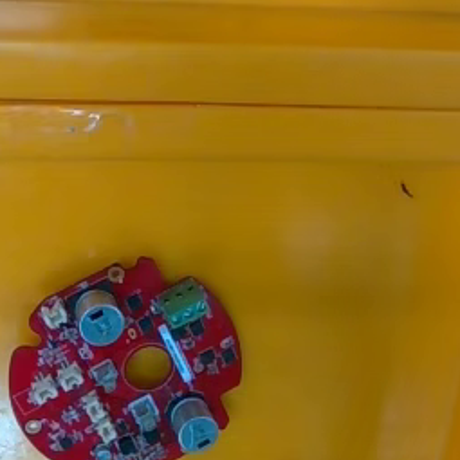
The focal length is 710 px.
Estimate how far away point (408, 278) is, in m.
0.283
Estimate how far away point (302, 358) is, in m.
0.293
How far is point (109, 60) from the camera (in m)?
0.178
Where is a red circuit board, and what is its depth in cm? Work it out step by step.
Pixel: (58, 395)
Endpoints: (28, 438), (219, 304)
Size in the image = sqrt((219 - 28)**2 + (438 - 304)**2) = 233 px
Actual size ~ 9.1 cm
Distance = focal length * actual size / size in the image = 710 * 9.1 / 233 = 27.7 cm
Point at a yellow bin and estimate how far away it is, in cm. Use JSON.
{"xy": [386, 110], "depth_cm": 18.9}
